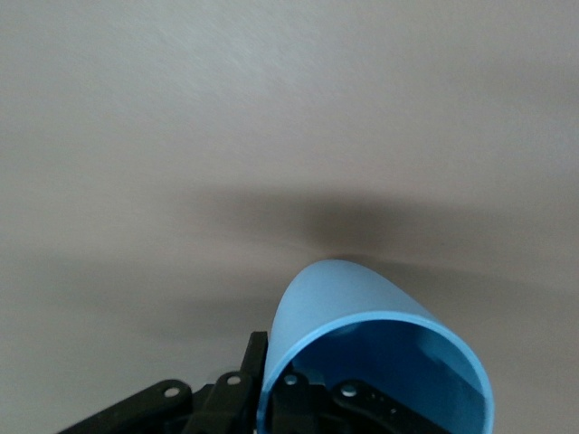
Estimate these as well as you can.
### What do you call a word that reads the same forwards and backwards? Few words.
a palindrome

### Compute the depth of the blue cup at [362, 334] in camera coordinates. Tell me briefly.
214 millimetres.

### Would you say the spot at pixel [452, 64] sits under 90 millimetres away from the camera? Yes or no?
no

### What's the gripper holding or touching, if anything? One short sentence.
It's gripping the wall of a light blue cup.

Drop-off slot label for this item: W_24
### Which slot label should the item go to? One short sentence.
It should go to slot W_24.

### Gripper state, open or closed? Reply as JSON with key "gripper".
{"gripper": "closed"}

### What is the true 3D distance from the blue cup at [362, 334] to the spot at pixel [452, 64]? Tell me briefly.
I'd say 170 millimetres.

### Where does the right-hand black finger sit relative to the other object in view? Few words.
inside the blue cup

